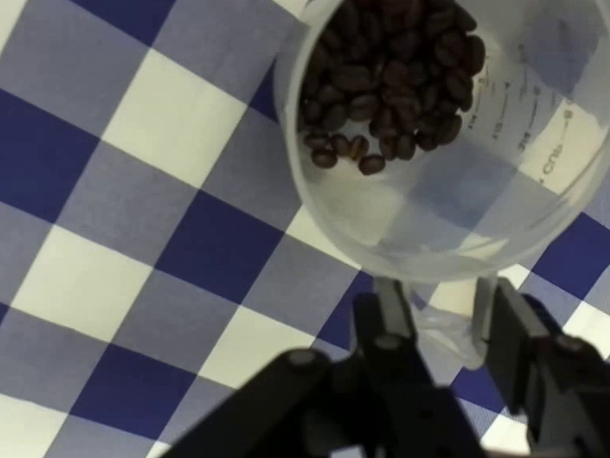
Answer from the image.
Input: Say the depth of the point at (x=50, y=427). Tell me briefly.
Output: Along the camera's viewing axis, the point at (x=50, y=427) is 278 mm out.
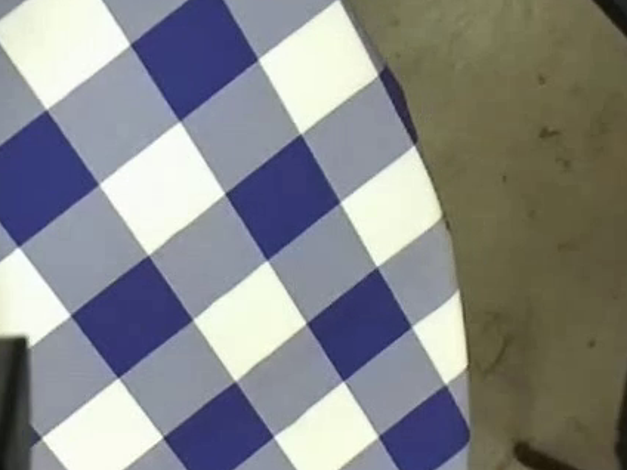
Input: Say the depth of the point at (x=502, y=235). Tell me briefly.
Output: Along the camera's viewing axis, the point at (x=502, y=235) is 1587 mm out.
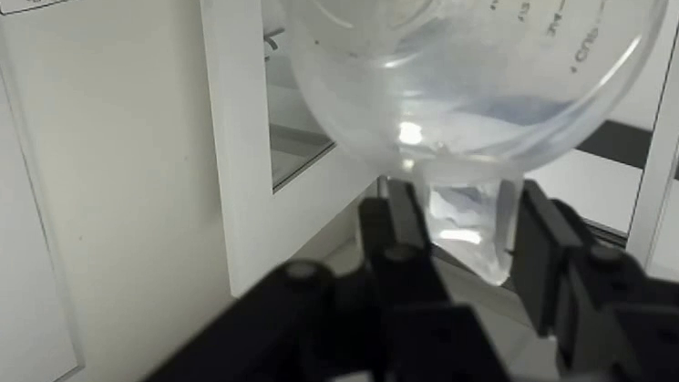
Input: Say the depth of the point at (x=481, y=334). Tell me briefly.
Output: Along the camera's viewing axis, the point at (x=481, y=334) is 100 mm out.
